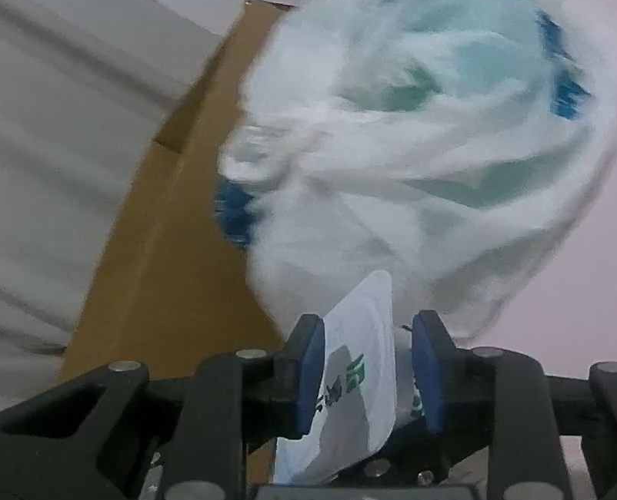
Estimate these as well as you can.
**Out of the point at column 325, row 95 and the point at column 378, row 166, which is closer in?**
the point at column 378, row 166

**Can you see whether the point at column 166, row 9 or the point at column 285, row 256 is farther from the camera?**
the point at column 166, row 9

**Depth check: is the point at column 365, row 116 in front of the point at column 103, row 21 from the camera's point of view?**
yes

